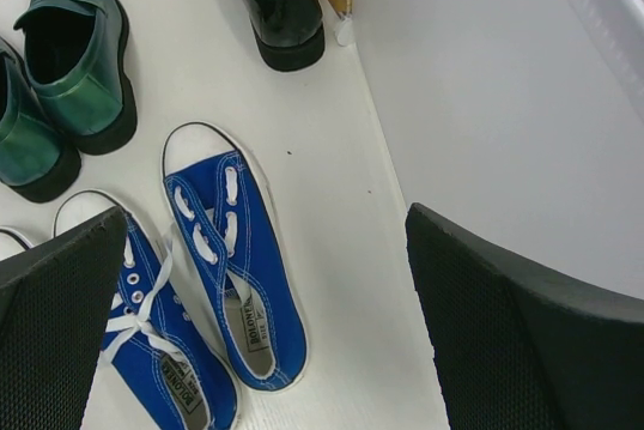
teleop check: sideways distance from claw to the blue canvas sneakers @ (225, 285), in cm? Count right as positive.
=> -3.1
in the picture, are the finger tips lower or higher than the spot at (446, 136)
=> lower
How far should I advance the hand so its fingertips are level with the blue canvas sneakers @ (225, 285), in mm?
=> 76
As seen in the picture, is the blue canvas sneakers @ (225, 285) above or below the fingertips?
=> below
